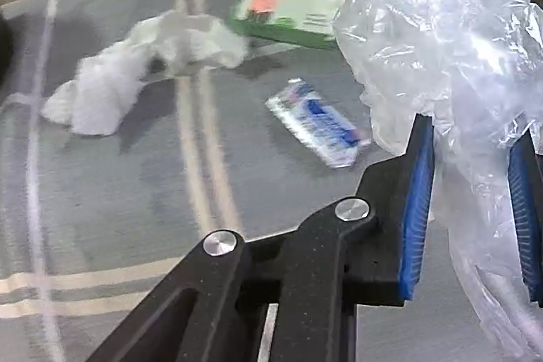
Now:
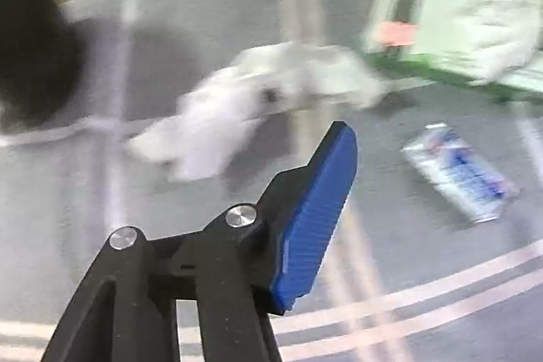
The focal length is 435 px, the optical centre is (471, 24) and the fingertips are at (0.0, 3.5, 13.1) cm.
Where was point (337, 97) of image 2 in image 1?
[211, 62]
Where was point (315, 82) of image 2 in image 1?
[192, 48]
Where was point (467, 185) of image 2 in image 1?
[320, 133]
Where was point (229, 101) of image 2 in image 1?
[116, 66]
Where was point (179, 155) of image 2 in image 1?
[75, 110]
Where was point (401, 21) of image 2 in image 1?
out of view
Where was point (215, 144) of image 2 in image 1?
[106, 101]
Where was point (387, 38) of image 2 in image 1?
[253, 6]
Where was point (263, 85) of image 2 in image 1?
[150, 54]
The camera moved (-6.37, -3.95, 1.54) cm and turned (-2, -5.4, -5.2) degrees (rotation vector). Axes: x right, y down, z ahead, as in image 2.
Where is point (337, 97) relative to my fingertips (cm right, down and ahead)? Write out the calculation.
Match in image 1: (211, 62)
Lens distortion: too large to triangulate
Depth by eye ≈ 23.6 cm
Right of the camera ≈ -7.6 cm
Down from the camera ≈ 4.1 cm
Offset = (right, down, depth) − fingertips = (-7.6, 4.1, 23.6) − (0.0, 3.5, 13.1) = (-7.6, 0.6, 10.5) cm
Would closing now pinch that exact spot? no
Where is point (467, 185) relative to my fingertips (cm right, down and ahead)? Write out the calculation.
Match in image 1: (320, 133)
Lens distortion: too large to triangulate
Depth by eye ≈ 21.6 cm
Right of the camera ≈ -0.2 cm
Down from the camera ≈ 8.4 cm
Offset = (right, down, depth) − fingertips = (-0.2, 8.4, 21.6) − (0.0, 3.5, 13.1) = (-0.2, 4.9, 8.5) cm
Would closing now pinch that exact spot? no
